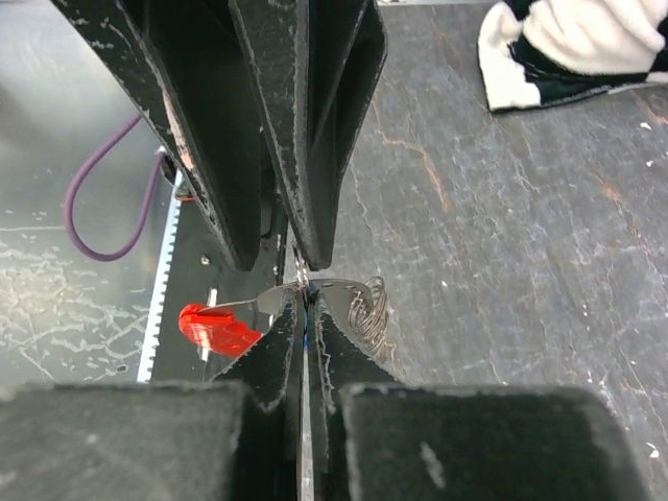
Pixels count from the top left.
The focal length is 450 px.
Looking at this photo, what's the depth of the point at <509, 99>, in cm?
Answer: Depth: 50.4 centimetres.
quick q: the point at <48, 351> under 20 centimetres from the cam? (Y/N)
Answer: N
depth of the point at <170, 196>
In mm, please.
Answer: Maybe 493 millimetres.
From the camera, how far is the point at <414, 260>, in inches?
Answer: Estimated at 18.0 inches.
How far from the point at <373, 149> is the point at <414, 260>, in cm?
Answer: Estimated: 13.6 centimetres.
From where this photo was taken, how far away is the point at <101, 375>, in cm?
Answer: Looks like 42.7 centimetres.
